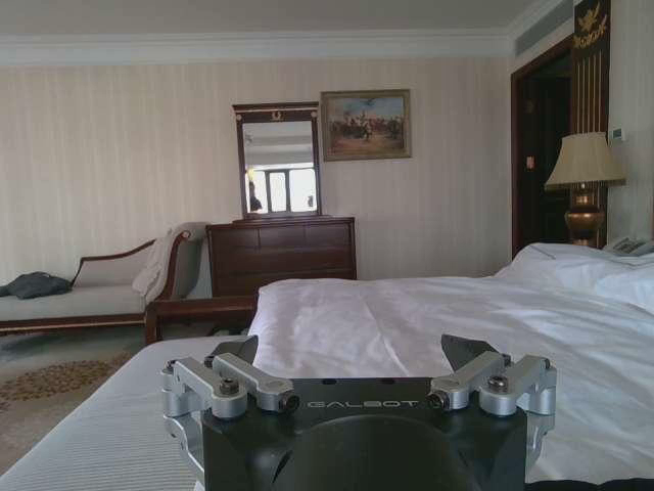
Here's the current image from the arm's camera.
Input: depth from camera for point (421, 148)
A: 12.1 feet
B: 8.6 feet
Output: A
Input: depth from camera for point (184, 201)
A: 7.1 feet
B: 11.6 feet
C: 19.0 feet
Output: B
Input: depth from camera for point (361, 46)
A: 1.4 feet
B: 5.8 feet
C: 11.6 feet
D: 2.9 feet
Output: C
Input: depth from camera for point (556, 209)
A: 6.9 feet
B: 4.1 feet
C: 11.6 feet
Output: C
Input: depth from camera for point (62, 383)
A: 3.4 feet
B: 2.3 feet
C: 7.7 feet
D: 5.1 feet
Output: C
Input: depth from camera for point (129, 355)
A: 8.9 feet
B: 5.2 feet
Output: A
